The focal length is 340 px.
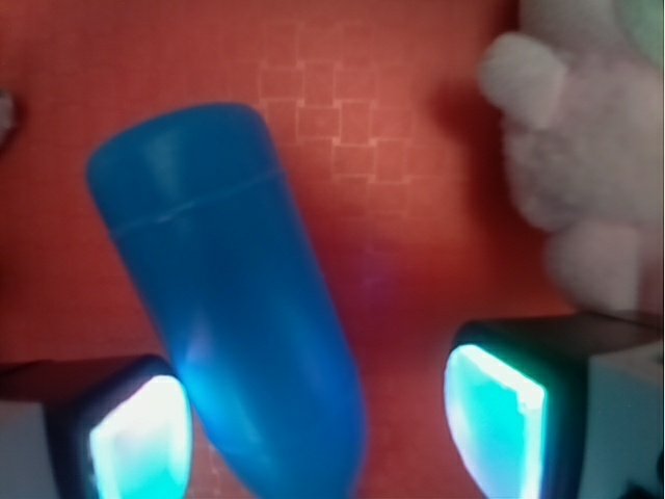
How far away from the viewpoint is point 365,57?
3.16 inches

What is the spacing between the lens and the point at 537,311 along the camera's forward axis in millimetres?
91

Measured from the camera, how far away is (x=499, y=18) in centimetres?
7.9

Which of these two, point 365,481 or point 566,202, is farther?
point 365,481

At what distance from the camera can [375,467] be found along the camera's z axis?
0.331ft

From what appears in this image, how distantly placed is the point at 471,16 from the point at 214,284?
0.284 feet

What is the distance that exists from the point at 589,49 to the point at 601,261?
0.04 m

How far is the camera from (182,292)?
0.06 m

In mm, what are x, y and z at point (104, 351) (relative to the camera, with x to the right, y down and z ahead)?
(-59, 27, 92)

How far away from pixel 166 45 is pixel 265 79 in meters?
0.03

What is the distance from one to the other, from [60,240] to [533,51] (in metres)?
0.12

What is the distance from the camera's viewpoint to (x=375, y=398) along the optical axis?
0.315ft

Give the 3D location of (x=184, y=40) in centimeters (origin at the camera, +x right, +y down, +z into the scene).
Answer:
(-3.1, -5.1, 7.8)

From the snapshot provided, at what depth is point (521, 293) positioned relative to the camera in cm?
9.1

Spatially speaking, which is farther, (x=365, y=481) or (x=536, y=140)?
(x=365, y=481)

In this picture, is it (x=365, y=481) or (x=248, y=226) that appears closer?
(x=248, y=226)

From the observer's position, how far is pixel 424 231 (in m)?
0.09

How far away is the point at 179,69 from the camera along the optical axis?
80mm

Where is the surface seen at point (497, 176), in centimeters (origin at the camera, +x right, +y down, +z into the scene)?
(4.6, -2.0, 8.6)

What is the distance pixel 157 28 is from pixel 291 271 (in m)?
0.07

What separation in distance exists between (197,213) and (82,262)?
5.0 cm
